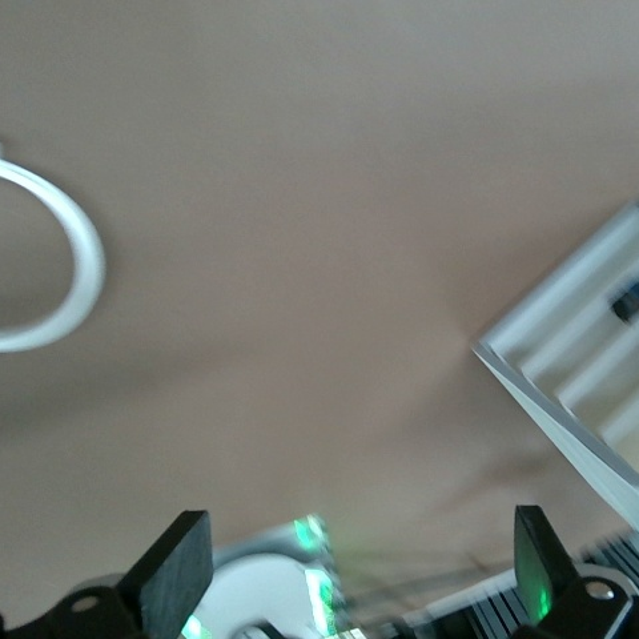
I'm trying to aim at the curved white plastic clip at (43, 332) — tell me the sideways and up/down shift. Left 0.31 meters, up 0.03 meters.
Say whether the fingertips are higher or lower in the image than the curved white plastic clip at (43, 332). Lower.
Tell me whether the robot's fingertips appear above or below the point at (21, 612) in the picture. Above.
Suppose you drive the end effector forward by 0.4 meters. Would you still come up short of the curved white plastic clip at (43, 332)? No.
